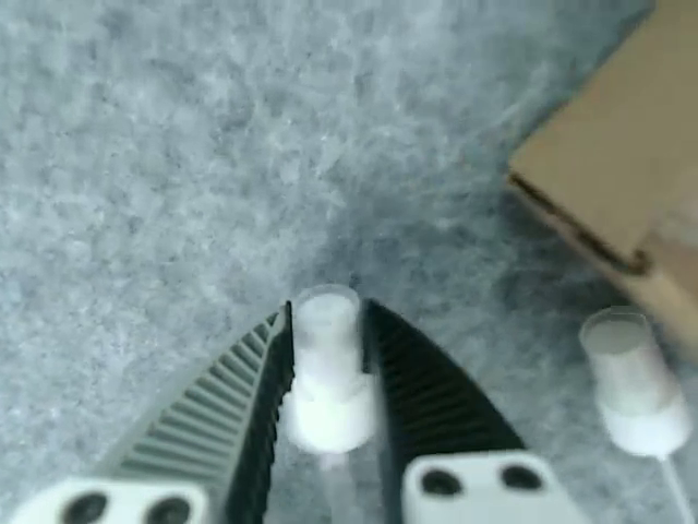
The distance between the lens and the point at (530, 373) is 15.4 centimeters.
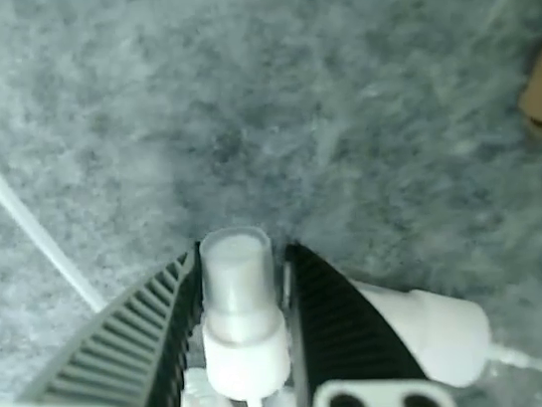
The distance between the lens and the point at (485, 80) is 9.7 centimeters.
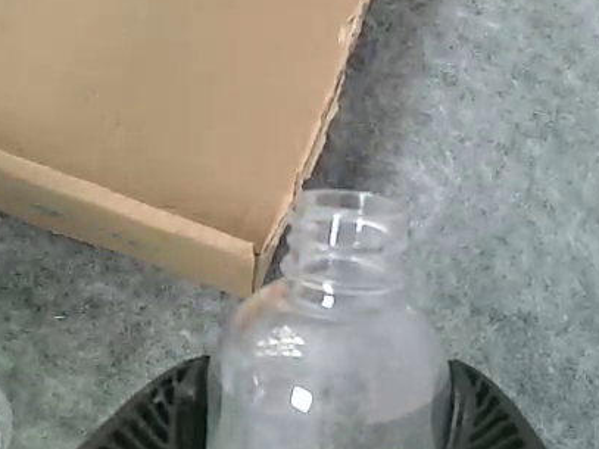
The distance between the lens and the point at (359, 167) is 22.4 centimeters.
